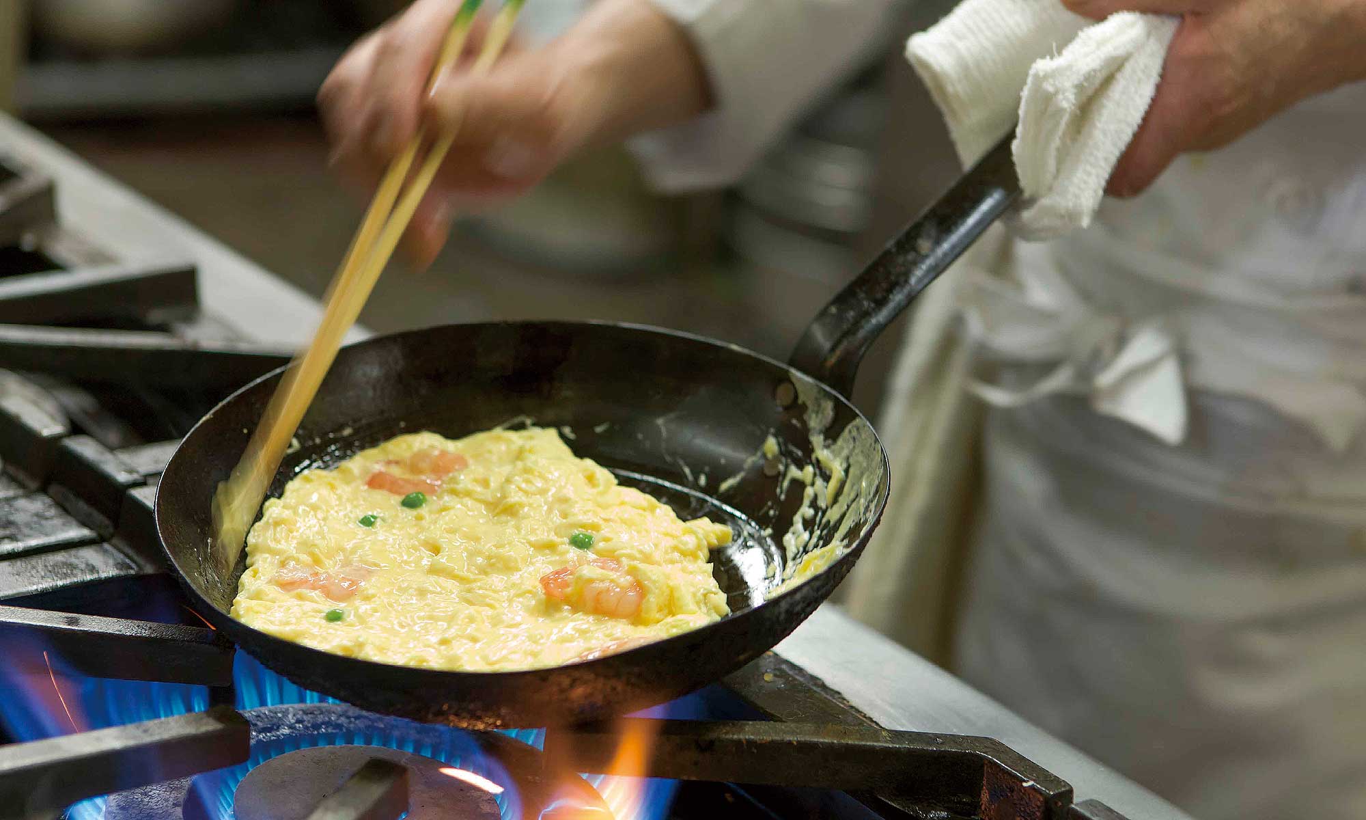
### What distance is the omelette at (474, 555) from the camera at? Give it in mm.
689mm

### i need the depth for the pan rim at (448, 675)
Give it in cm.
56.1cm

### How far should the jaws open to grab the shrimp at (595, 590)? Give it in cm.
2.0cm

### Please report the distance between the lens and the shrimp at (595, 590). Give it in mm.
660mm

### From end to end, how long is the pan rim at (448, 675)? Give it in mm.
227mm

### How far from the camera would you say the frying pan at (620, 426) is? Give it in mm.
778mm

